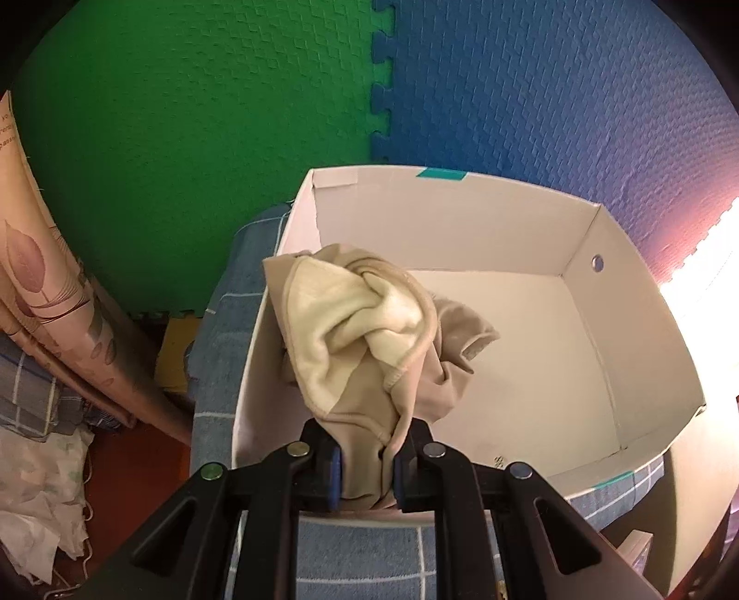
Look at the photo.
[request] So how far away from us is the blue checked cloth seen at x=221, y=351 in this picture? Measure in metres. Digits only.
[reply] 0.230
[request] Length of the straight line joining the blue checked cloth seen at x=221, y=351 and the spot at x=208, y=477? Measure in metres. Digits only.
[reply] 0.186
[request] please estimate depth for the spot at x=181, y=213
Measure in metres. Digits only.
[reply] 0.380
[request] Between the spot at x=490, y=430 and the spot at x=200, y=132, how far is it? Measure in metres. Digits only.
[reply] 0.486
